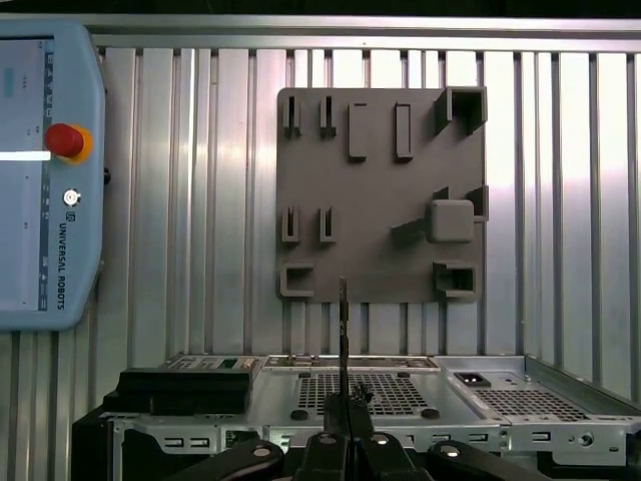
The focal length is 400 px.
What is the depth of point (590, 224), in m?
0.40
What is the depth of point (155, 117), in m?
0.41
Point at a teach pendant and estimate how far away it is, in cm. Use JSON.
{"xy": [45, 180], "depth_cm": 36.5}
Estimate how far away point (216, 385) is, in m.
0.26
